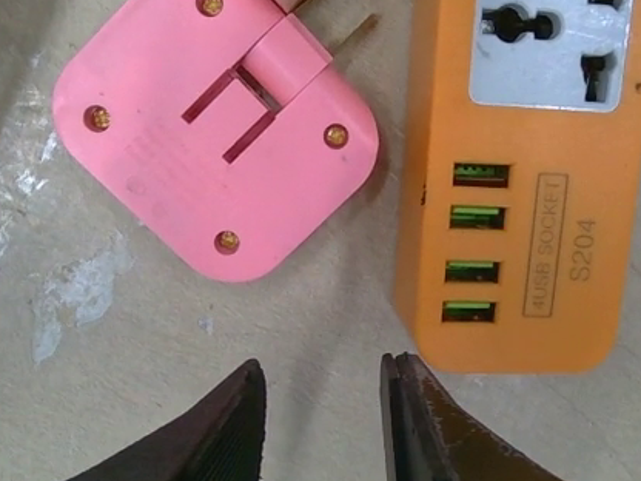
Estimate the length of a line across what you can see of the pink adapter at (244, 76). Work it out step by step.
Actual size ≈ 6.1 cm
Endpoints: (72, 60), (349, 86)
Size in the image = √((349 - 72)² + (86 - 60)²) = 278 px
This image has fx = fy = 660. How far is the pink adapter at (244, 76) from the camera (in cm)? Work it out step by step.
Distance = focal length · actual size / size in the image = 660 · 6.1 / 278 = 14.5 cm
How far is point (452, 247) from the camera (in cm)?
14.7
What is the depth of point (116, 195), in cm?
15.1
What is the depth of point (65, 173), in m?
0.165
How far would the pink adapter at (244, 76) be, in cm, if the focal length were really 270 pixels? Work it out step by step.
Distance = focal length · actual size / size in the image = 270 · 6.1 / 278 = 5.9 cm
